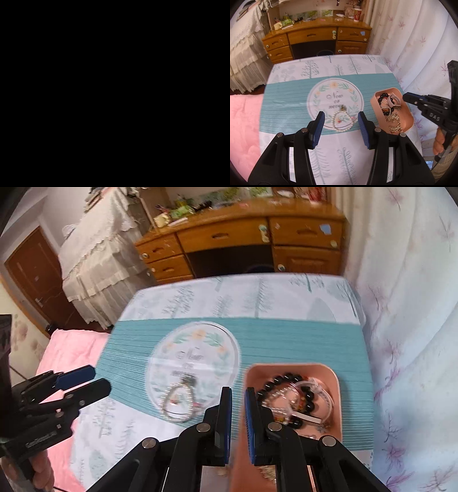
The tree-printed tablecloth at pixel (321,69) is at a depth of 0.389 m.
From the surface at (319,97) to the cluttered wooden desk at pixel (315,35) it is 0.701 m.
The actual distance between the tree-printed tablecloth at pixel (321,69) and the leaf-patterned white curtain at pixel (408,42) is close to 0.537 m.
Of the cluttered wooden desk at pixel (315,35) and the leaf-patterned white curtain at pixel (408,42), the one farther from the camera is the cluttered wooden desk.
The camera is separated from the surface at (359,105) by 0.310 m.
Of the two, the surface at (319,97) and the surface at (368,122), the farther is the surface at (319,97).
